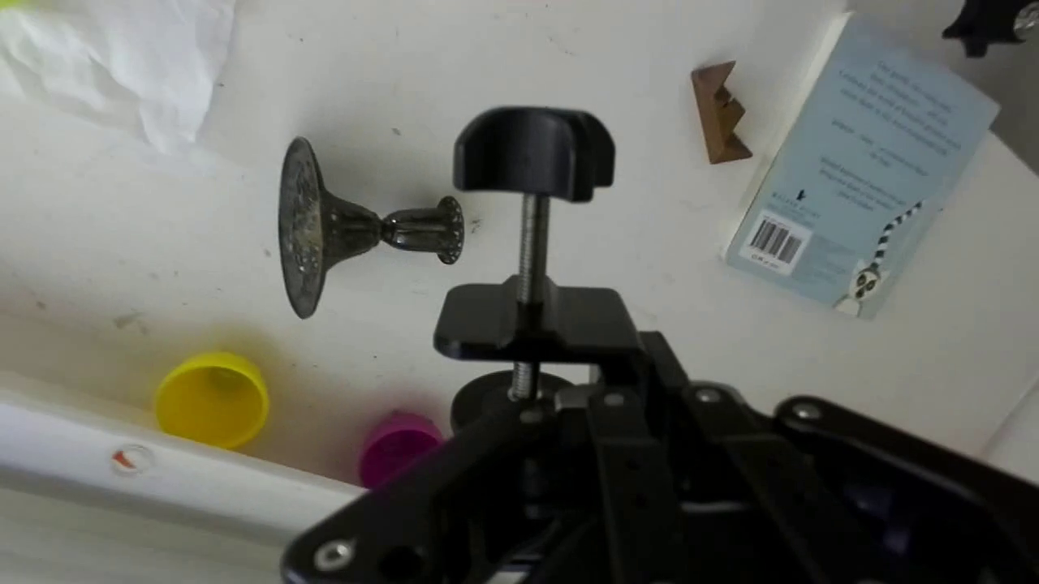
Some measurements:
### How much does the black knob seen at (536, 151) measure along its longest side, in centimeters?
3.7 cm or so.

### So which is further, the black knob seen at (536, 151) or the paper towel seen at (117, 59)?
The paper towel.

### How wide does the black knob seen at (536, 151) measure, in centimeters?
About 1.8 cm.

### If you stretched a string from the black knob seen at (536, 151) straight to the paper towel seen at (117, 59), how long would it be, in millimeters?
Straight line: 283 mm.

